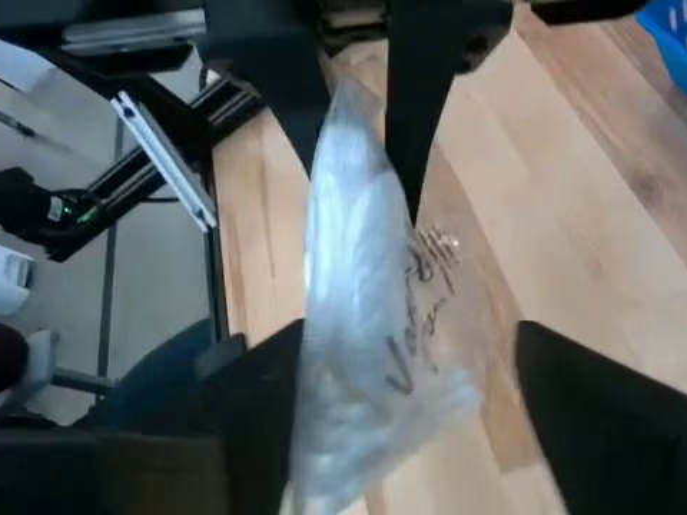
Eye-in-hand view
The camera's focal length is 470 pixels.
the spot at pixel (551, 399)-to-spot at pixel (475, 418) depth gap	179 mm
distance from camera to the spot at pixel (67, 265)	2363 mm
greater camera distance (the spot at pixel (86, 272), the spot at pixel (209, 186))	the spot at pixel (86, 272)
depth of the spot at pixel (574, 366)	78 mm
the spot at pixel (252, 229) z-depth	443 mm
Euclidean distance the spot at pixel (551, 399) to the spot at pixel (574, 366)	11 mm
